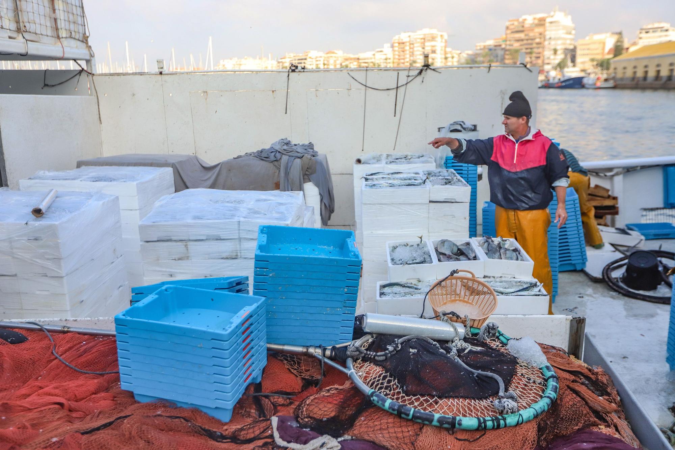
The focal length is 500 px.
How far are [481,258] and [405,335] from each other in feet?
4.15

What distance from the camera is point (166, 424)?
2098 millimetres

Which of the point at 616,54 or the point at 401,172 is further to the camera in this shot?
the point at 616,54

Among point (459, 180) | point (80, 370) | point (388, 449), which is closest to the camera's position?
point (388, 449)

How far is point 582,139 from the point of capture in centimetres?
2950

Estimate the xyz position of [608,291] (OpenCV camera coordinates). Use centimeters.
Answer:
(308, 75, 566)

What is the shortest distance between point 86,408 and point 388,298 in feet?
6.02

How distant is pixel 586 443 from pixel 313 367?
129cm

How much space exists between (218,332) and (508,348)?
149 cm

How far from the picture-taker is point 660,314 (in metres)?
5.03

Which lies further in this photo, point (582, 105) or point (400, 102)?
point (582, 105)

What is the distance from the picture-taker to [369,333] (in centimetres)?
269

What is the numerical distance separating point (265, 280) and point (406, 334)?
784 millimetres

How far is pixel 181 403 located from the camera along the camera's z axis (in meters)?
2.23

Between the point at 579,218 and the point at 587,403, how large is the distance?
13.3 ft

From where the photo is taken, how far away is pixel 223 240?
3.64 meters

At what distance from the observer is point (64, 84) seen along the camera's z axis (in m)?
7.75

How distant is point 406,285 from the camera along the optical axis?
348cm

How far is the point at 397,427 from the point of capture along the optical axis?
6.86ft

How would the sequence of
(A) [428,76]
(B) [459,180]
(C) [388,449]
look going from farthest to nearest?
(A) [428,76] → (B) [459,180] → (C) [388,449]

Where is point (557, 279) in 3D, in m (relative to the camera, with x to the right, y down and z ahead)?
(2.28, 0.57, 5.17)

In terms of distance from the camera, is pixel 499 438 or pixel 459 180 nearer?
pixel 499 438

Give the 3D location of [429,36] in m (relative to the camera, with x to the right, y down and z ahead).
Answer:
(3.19, -6.54, 17.33)
